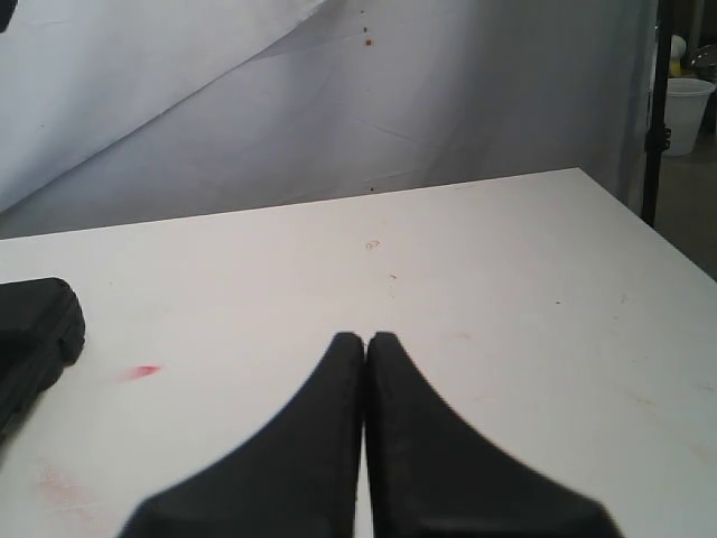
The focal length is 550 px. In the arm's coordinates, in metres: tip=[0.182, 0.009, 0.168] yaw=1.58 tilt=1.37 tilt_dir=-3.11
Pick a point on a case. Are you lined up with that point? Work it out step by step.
Case: pixel (34, 325)
Going straight down, the gripper lands: below the image
Error right in the image ≈ -0.261 m
Error up in the image ≈ 0.242 m
Image right, in the arm's axes = (cos(yaw), sin(yaw)) = (cos(1.58), sin(1.58)) = (-0.009, 1.000)
Image up, in the arm's axes = (-sin(yaw), cos(yaw)) = (-1.000, -0.009)
Move = error right × image right + error up × image up = -0.261 × (-0.009, 1.000) + 0.242 × (-1.000, -0.009) = (-0.240, -0.263) m
New position = tip + move = (0.182, 0.009) + (-0.240, -0.263) = (-0.058, -0.254) m
Length of the move = √((-0.240)² + (-0.263)²) = 0.356 m
Lined up (within 0.02 m)? 0.356 ≥ 0.02, so no
